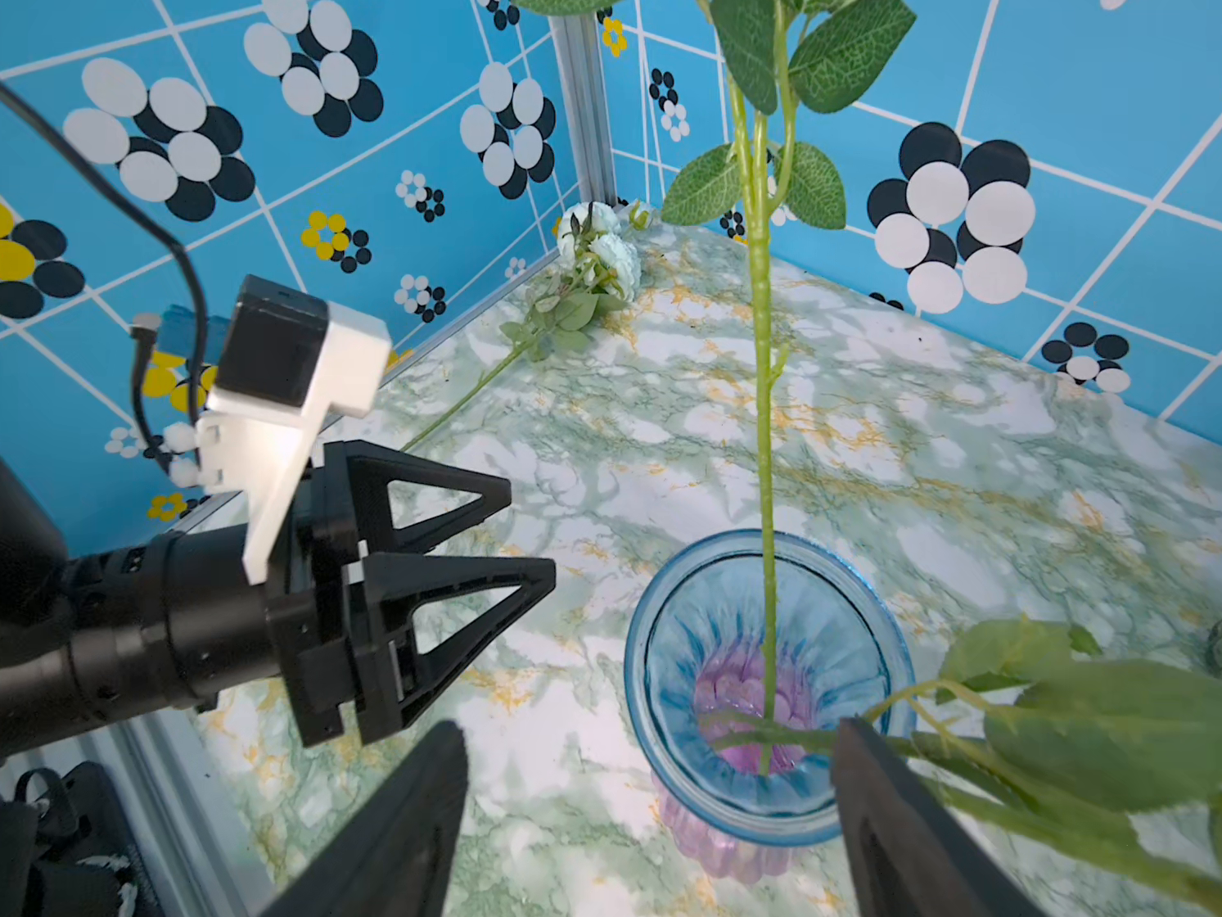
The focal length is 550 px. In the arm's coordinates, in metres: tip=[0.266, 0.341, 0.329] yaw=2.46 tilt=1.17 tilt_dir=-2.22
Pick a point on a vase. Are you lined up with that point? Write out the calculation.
Vase: at (737, 815)
Spot straight below the gripper: (670, 888)
Offset right in the picture ≈ 0.025 m
Offset up in the picture ≈ 0.005 m
Picture right, in the arm's axes = (cos(yaw), sin(yaw)) = (cos(2.46), sin(2.46)) = (-0.777, 0.630)
Picture up, in the arm's axes = (-sin(yaw), cos(yaw)) = (-0.630, -0.777)
Move = offset right · picture right + offset up · picture up = 0.025 · (-0.777, 0.630) + 0.005 · (-0.630, -0.777) = (-0.023, 0.012) m
New position = tip + move = (0.266, 0.341) + (-0.023, 0.012) = (0.243, 0.353) m
Length of the move = √((-0.023)² + 0.012²) = 0.026 m
Lined up (within 0.02 m)? 0.026 ≥ 0.02, so no
